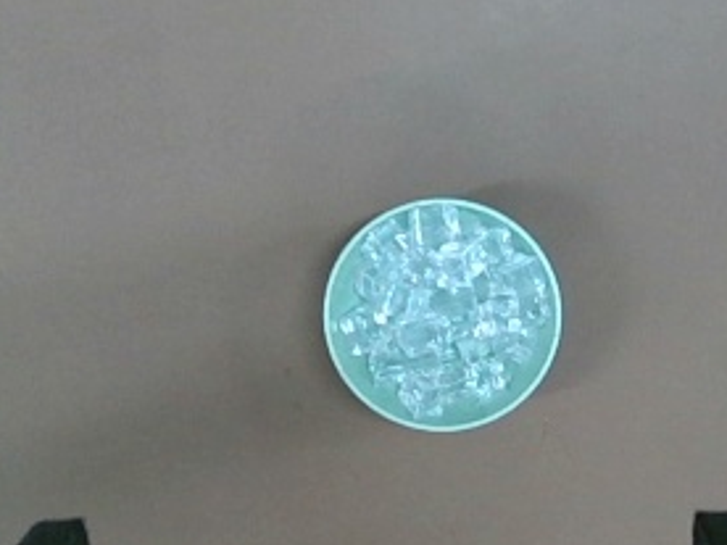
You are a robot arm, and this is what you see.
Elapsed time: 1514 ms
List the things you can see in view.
Bowl, clear chunks, plain surface, dark gripper tips
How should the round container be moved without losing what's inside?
Grip the rim, keep it level, move slowly
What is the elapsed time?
1514 ms
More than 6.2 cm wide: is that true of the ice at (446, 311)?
Yes
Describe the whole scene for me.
A round, pale green bowl filled with clear, ice-like chunks sits on a plain greyish-brown surface. Soft shadows fall around it, and two dark gripper tips show at the bottom corners. The rest of the surface is mostly bare.
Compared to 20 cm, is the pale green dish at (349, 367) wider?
No
